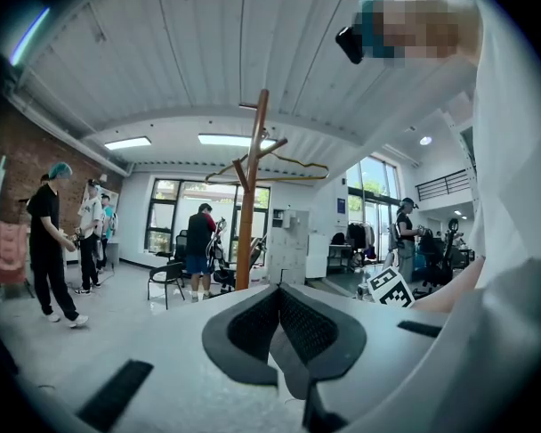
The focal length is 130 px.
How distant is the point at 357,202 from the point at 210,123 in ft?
15.491

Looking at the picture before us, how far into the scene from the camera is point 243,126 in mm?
1936

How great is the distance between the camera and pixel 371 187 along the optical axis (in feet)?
14.265

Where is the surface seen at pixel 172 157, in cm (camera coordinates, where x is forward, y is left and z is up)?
(281.2, 248.6, 150.0)

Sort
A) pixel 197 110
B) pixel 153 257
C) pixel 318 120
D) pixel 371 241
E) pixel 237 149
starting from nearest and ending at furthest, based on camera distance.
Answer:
pixel 197 110
pixel 318 120
pixel 237 149
pixel 153 257
pixel 371 241

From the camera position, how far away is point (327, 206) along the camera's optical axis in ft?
12.145

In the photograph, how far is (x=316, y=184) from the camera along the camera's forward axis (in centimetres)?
360.9

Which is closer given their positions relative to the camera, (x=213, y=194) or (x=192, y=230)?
(x=192, y=230)

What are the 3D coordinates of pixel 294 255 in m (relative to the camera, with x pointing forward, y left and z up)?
(2.998, -0.542, -0.894)

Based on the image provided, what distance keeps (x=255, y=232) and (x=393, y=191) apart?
241.37 inches

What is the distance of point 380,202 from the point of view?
437.8 cm

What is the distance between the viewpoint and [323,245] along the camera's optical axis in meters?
3.187

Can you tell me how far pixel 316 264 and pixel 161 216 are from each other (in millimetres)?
4371

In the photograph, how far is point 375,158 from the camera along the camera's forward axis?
15.159 feet

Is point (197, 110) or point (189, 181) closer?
point (197, 110)

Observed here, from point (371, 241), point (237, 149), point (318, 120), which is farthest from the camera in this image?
point (371, 241)

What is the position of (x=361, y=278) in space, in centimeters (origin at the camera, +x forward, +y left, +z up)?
(257.3, -209.3, -142.5)

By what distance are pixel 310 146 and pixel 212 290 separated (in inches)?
129.55

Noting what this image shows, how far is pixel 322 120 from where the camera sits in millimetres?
1670

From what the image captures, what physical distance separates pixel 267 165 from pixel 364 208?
365.8cm

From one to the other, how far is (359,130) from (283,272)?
3.122 meters

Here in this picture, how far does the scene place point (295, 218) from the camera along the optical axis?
10.232 ft

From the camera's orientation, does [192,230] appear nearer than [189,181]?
Yes
